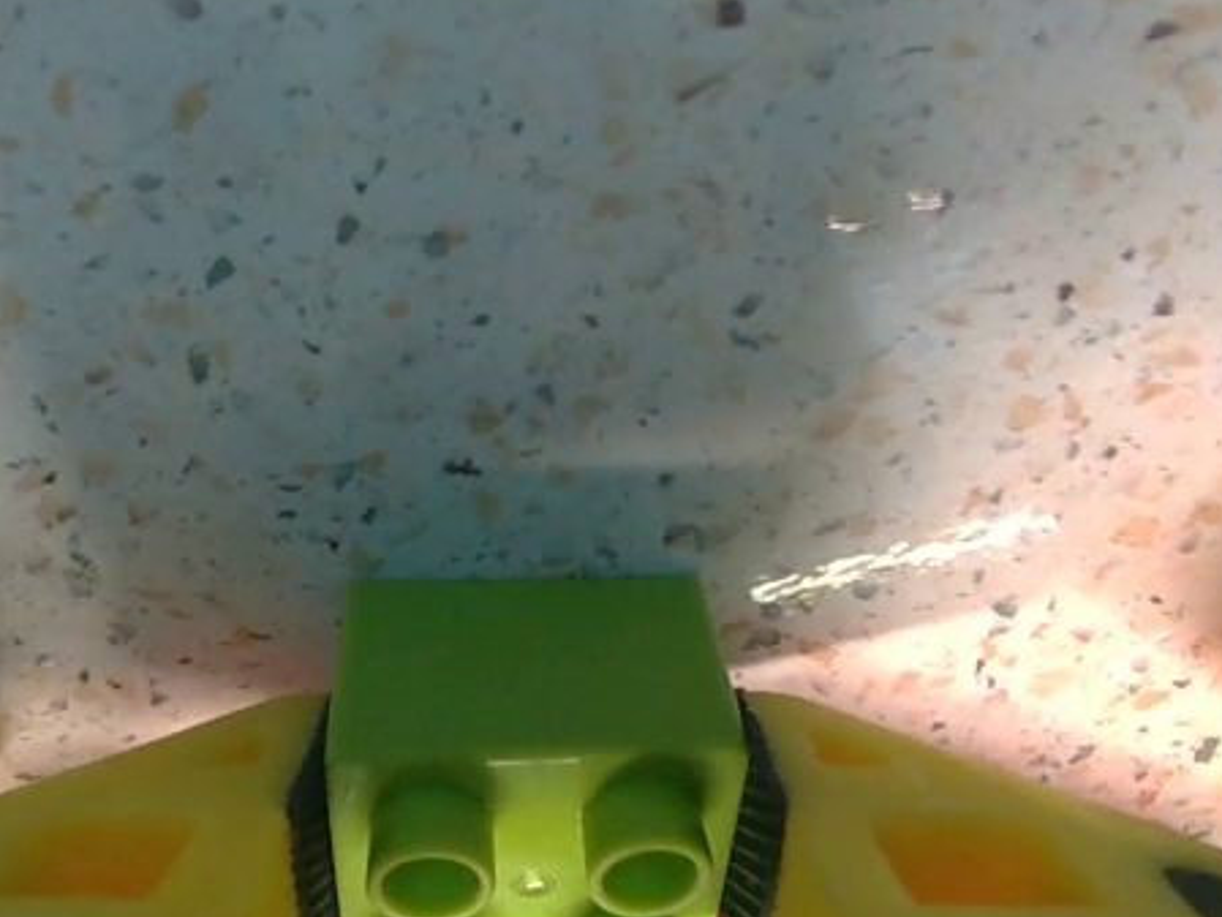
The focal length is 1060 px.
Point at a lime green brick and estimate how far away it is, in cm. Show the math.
Location: (534, 736)
Endpoints: (330, 789), (741, 785)
Span in the image = √((741 - 330)² + (789 - 785)²) = 411 px
True span ≈ 3.1 cm
Distance = focal length · true span / span in the image = 1060 · 3.1 / 411 = 8.0 cm
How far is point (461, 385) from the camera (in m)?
0.083
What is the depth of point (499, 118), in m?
0.073
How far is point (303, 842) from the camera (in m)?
0.074
